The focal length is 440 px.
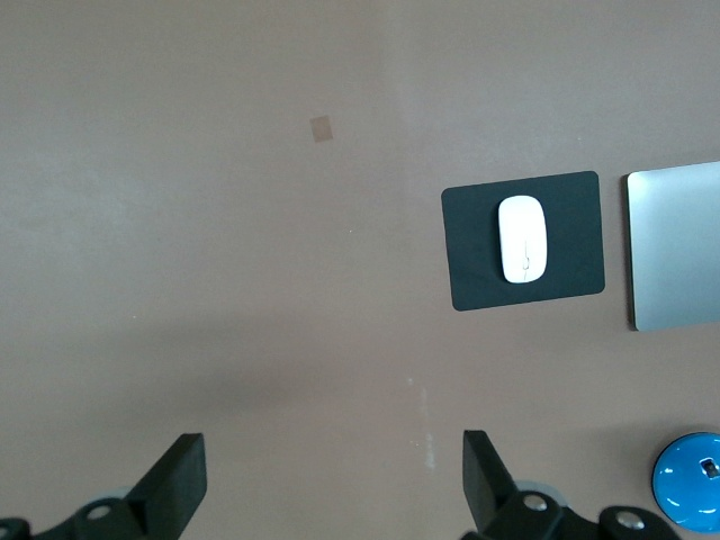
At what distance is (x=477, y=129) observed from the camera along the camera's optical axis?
55.4 centimetres

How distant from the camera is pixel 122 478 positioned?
603mm

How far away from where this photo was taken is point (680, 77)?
55.2 cm

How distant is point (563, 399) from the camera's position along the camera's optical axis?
0.604 meters

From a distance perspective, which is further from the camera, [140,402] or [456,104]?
[140,402]

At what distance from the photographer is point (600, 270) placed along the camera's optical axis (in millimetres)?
582

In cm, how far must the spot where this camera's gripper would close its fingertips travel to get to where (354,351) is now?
42.5

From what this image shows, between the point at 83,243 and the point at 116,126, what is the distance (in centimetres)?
15.6

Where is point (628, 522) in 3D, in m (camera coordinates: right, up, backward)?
(0.057, -0.053, -0.093)

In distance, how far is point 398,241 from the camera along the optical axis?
22.42 inches

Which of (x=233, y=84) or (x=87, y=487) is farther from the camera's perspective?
(x=87, y=487)

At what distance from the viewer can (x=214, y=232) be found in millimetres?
562

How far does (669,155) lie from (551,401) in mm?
361

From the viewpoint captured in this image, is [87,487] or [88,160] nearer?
[88,160]

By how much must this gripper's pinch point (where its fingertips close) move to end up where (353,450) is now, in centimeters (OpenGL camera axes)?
(-0.3, -18.2, -44.1)

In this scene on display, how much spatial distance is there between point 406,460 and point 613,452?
296 millimetres

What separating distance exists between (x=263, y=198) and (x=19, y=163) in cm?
30.9

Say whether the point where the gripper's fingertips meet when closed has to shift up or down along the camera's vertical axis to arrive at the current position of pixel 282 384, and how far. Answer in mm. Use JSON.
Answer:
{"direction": "down", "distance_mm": 86}

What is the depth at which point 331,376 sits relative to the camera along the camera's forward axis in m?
0.591

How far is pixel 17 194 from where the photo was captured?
55.0cm

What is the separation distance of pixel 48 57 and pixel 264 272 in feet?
1.210

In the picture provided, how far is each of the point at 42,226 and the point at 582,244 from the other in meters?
0.705

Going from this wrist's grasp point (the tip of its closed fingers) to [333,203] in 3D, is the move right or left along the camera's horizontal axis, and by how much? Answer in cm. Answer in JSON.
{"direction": "left", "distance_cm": 2.8}

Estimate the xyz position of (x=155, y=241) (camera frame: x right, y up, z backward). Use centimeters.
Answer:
(-26.9, 4.3, -56.2)

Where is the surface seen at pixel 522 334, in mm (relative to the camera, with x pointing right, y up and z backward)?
(216, -81, -590)
